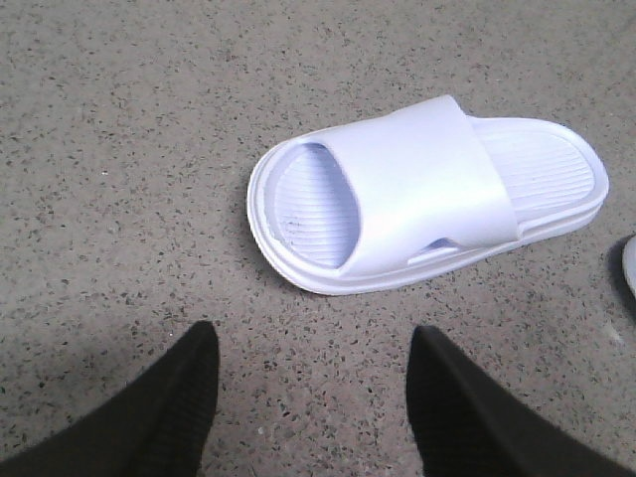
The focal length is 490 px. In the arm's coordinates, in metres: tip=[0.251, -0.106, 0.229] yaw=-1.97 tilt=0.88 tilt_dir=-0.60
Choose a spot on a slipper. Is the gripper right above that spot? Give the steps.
Slipper: at (392, 201)
Where the gripper would land: (244, 416)
Gap right in the picture ≈ 0.054 m
Gap up in the picture ≈ 0.092 m
Picture right, in the arm's axes = (cos(yaw), sin(yaw)) = (cos(-1.97), sin(-1.97)) = (-0.389, -0.921)
Picture up, in the arm's axes = (-sin(yaw), cos(yaw)) = (0.921, -0.389)
Move = gap right × picture right + gap up × picture up = 0.054 × (-0.389, -0.921) + 0.092 × (0.921, -0.389) = (0.064, -0.086) m
Goal = tip + move = (0.251, -0.106) + (0.064, -0.086) = (0.315, -0.192) m
Distance to move = √(0.064² + (-0.086)²) = 0.107 m
Lined up (within 0.02 m)? 0.107 ≥ 0.02, so no
